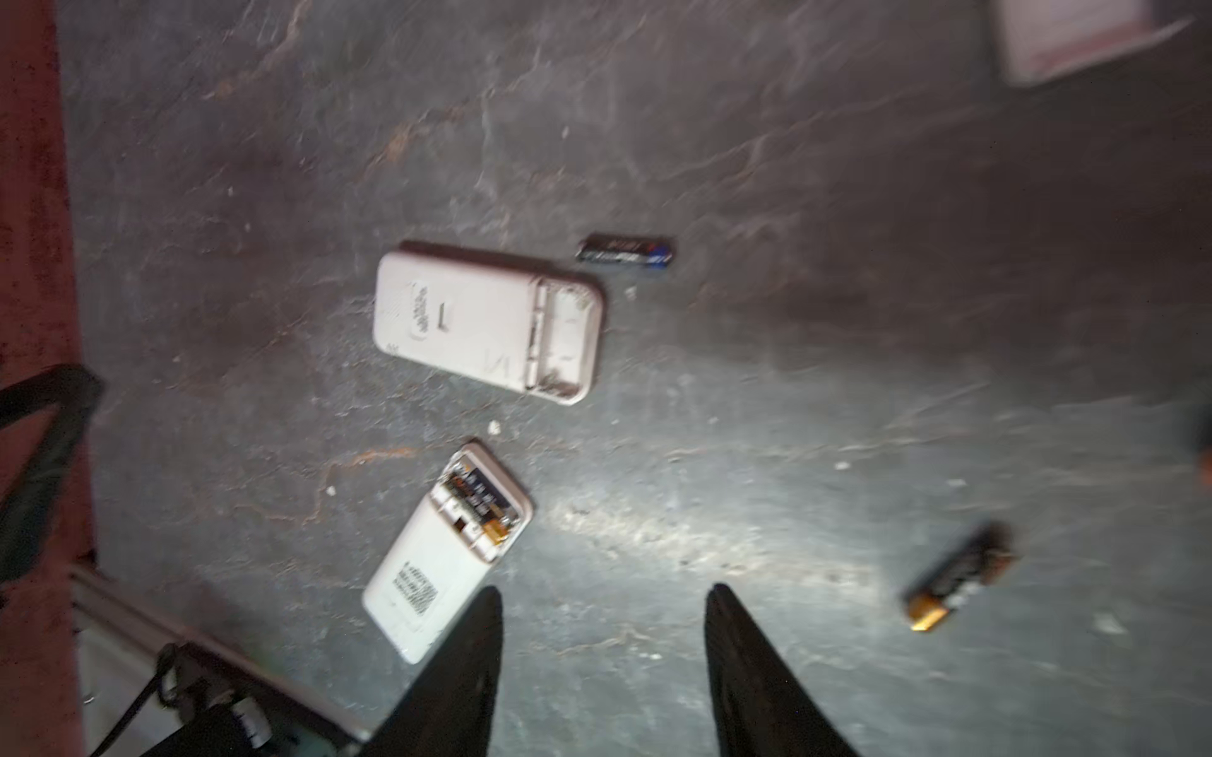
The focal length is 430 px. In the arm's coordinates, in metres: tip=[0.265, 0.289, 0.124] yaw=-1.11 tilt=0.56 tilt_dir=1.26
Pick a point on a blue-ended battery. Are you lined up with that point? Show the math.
Blue-ended battery: at (603, 248)
Going straight down, the gripper lands at: (693, 464)
Offset right in the picture ≈ -0.040 m
Offset up in the picture ≈ 0.092 m
Picture right, in the arm's axes = (cos(yaw), sin(yaw)) = (cos(-1.11), sin(-1.11)) = (0.445, -0.896)
Picture up, in the arm's axes = (-sin(yaw), cos(yaw)) = (0.896, 0.445)
Move = offset right × picture right + offset up × picture up = -0.040 × (0.445, -0.896) + 0.092 × (0.896, 0.445) = (0.065, 0.077) m
Target = tip + move = (0.265, 0.289) + (0.065, 0.077) = (0.330, 0.366) m
Length of the move = √(0.065² + 0.077²) = 0.101 m
Lined up (within 0.02 m)? 0.101 ≥ 0.02, so no
